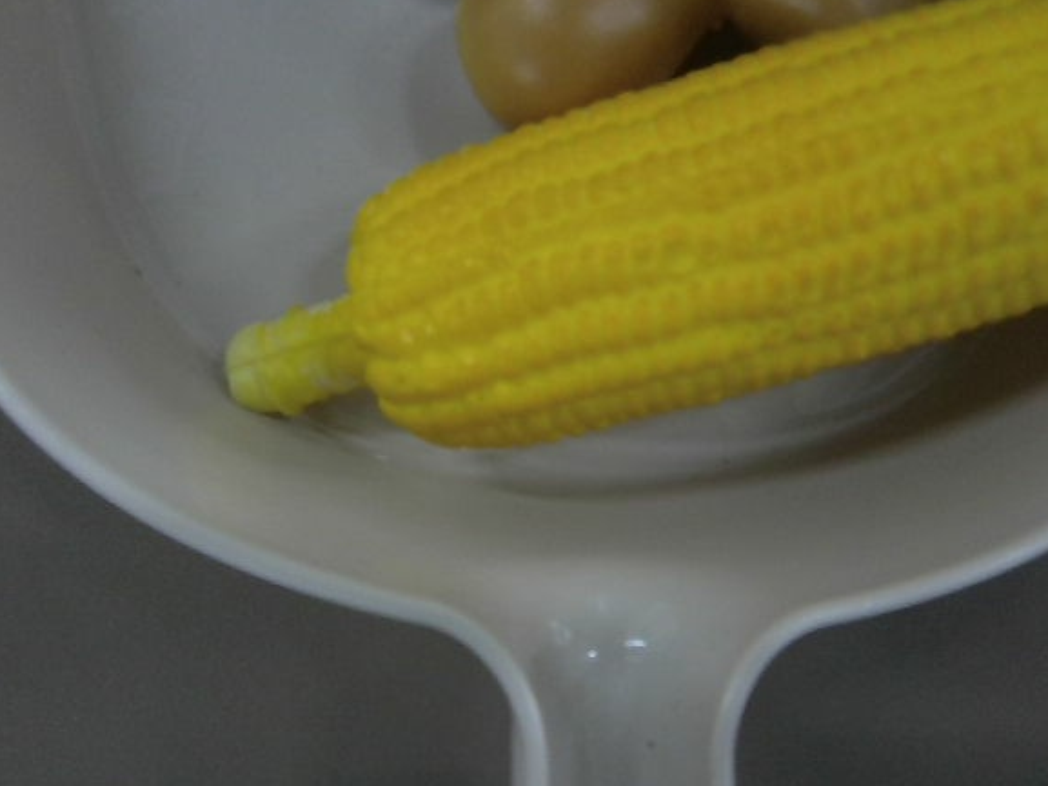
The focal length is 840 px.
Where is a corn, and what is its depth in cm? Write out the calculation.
Pixel: (785, 213)
Endpoints: (647, 89), (733, 395)
Apparent span = sqrt((733 - 647)^2 + (395 - 89)^2) = 318 px
True span ≈ 5.4 cm
Depth = focal length * true span / apparent span = 840 * 5.4 / 318 = 14.3 cm
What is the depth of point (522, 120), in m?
0.17
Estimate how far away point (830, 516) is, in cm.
15.1
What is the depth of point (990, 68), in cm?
13.2
